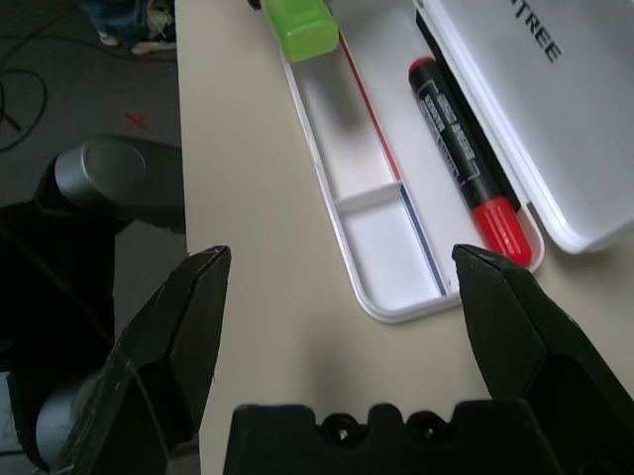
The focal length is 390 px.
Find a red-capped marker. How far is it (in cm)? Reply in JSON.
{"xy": [493, 215], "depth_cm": 17.7}
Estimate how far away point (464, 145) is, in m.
0.191
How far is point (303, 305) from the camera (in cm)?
19.2
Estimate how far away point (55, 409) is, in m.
0.304
